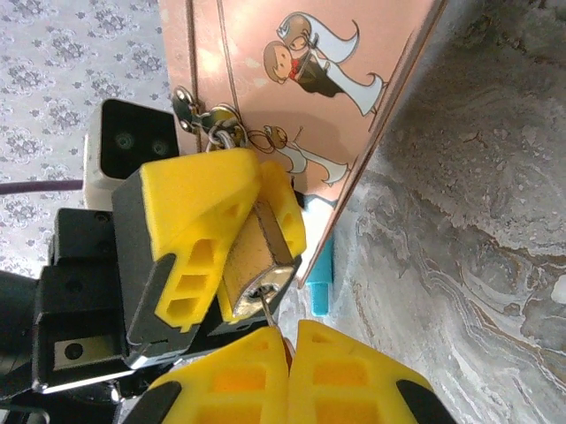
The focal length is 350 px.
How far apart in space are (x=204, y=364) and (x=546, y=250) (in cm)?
15.8

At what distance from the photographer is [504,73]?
0.607 feet

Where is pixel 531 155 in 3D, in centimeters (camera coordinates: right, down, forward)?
(11.9, -2.8, 16.5)

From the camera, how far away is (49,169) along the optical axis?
2.007 ft

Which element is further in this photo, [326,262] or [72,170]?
[72,170]

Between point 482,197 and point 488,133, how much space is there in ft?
0.118

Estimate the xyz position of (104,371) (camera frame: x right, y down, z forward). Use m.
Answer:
(-0.069, 0.061, 0.131)

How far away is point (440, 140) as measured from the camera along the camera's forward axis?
0.234 meters

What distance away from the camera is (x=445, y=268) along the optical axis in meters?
0.217

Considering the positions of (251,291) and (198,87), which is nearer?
(251,291)

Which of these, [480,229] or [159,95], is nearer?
[480,229]

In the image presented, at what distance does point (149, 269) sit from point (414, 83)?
0.254 meters

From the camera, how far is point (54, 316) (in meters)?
0.124

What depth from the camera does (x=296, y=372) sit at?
67mm

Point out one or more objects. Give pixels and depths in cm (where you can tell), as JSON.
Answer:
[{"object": "key", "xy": [269, 317]}, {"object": "small brass padlock", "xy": [249, 253], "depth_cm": 10.3}]

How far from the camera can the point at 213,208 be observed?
10.0 centimetres

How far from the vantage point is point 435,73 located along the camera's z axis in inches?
9.72

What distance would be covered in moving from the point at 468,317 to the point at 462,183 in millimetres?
79
